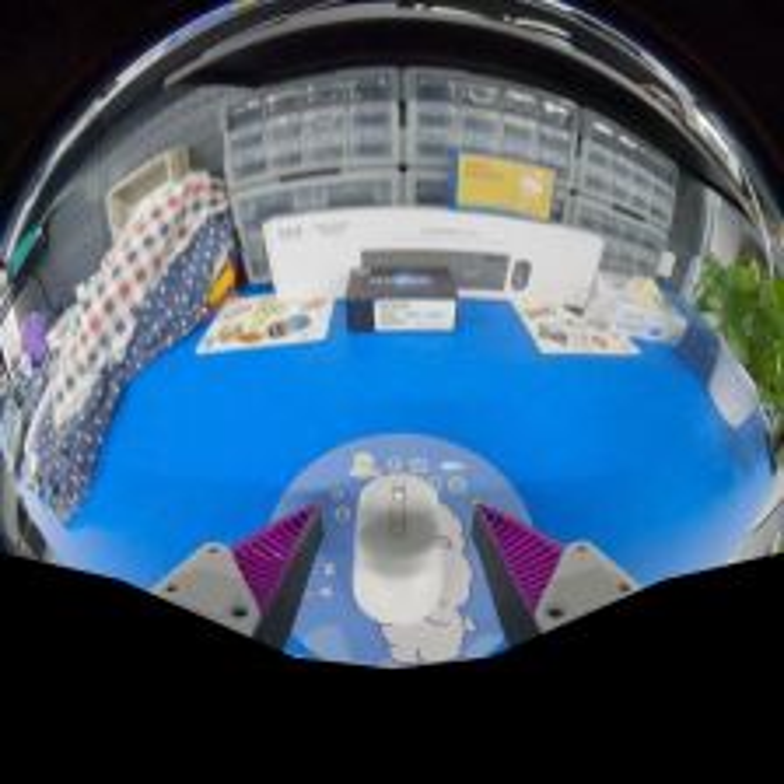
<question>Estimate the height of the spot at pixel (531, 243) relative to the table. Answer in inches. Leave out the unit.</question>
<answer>4.2</answer>
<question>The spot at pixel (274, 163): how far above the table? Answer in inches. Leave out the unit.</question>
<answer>9.1</answer>
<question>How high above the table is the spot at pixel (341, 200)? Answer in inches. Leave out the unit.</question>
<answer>5.8</answer>
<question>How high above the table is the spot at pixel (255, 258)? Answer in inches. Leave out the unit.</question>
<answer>2.5</answer>
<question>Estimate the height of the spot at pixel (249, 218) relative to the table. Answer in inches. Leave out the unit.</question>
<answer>5.6</answer>
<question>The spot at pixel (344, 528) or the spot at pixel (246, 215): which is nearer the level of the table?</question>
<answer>spot at pixel (344, 528)</answer>
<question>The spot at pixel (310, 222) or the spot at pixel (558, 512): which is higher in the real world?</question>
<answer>spot at pixel (310, 222)</answer>
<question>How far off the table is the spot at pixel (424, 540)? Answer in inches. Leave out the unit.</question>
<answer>1.6</answer>
